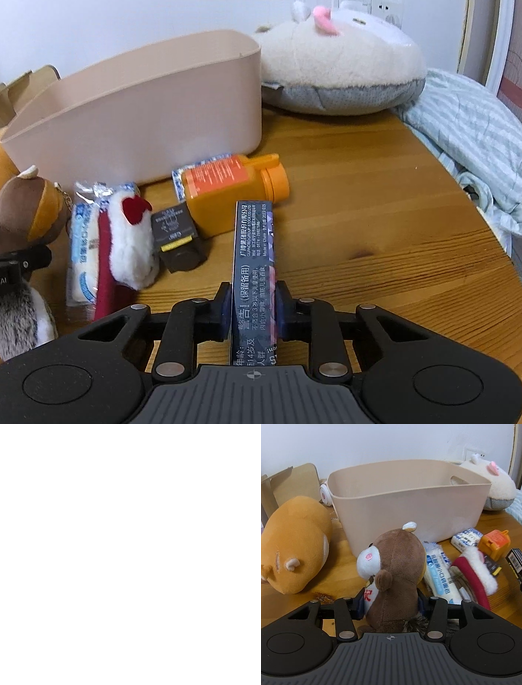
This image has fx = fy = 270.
distance between the orange bottle located at (x=233, y=191) and pixel (x=488, y=235)	25.0cm
the orange bottle located at (x=233, y=191) range from camera	19.6cm
the small black box located at (x=179, y=241) camera range	18.6cm
the red-and-white plush located at (x=125, y=246) z-depth	16.9cm
direct distance the white-and-blue snack pack located at (x=81, y=258)–the long dark box located at (x=255, y=258)	15.5cm
distant one of the white-and-blue snack pack located at (x=81, y=258), the cream plush cushion located at (x=339, y=66)	the cream plush cushion
